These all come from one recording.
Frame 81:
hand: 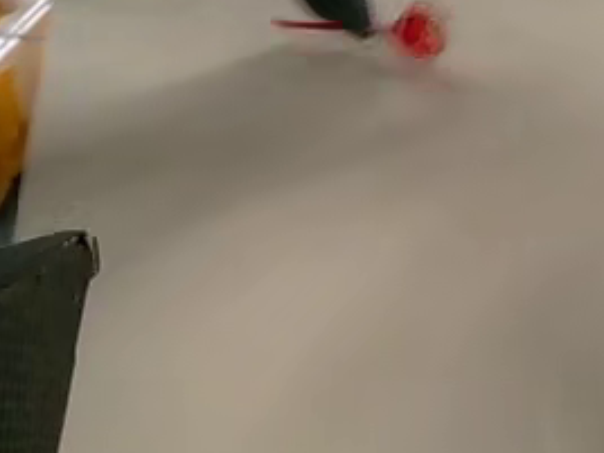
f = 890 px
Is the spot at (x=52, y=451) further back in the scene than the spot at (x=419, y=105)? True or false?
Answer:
False
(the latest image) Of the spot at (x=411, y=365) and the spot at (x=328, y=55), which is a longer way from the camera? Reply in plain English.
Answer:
Of the spot at (x=411, y=365) and the spot at (x=328, y=55), the one farther from the camera is the spot at (x=328, y=55).
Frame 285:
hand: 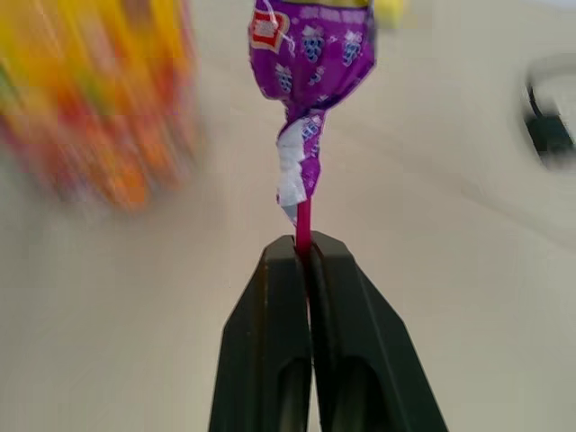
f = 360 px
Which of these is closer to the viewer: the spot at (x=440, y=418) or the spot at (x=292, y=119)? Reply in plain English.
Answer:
Of the spot at (x=440, y=418) and the spot at (x=292, y=119), the shallower in depth is the spot at (x=440, y=418).
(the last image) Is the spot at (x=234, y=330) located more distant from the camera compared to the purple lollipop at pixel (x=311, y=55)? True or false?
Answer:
False
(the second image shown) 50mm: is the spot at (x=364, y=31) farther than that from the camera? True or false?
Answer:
True
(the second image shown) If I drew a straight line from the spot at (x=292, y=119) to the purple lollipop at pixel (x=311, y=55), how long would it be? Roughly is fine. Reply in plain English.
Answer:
The vector from the spot at (x=292, y=119) to the purple lollipop at pixel (x=311, y=55) has a length of 17mm.
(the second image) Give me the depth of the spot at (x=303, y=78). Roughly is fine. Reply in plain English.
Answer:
The depth at the spot at (x=303, y=78) is 93mm.
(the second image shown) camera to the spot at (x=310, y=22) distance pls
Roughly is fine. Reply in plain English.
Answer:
The distance from the camera to the spot at (x=310, y=22) is 89mm.
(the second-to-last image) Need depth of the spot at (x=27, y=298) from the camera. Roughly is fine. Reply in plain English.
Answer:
The camera is separated from the spot at (x=27, y=298) by 84mm.
